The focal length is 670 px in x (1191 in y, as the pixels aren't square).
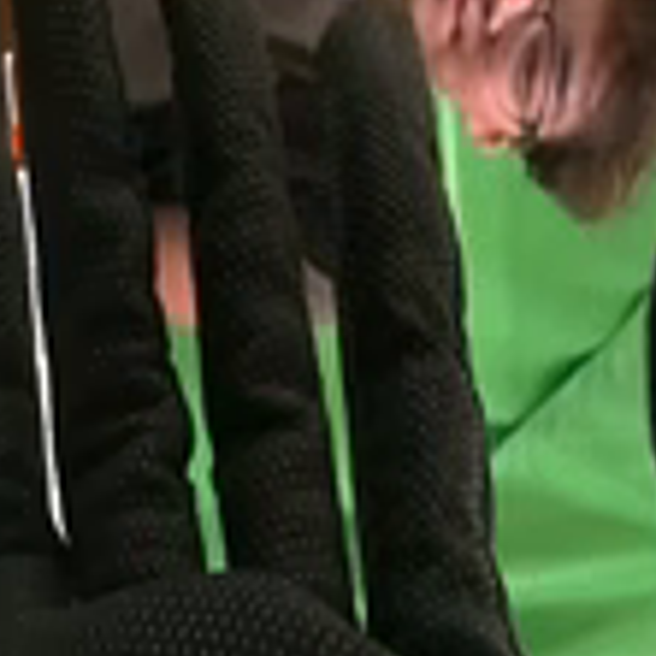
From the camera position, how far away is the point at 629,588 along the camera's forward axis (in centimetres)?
163.6

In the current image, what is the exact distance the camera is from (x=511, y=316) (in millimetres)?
1530

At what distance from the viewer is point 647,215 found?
58.63 inches

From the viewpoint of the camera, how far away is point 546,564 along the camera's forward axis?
162.9 cm

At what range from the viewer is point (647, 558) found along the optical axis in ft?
5.333

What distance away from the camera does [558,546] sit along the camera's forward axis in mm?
1622

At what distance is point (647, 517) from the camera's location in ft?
5.289

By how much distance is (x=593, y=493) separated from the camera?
1.604m

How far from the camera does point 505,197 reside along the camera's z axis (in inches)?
58.34
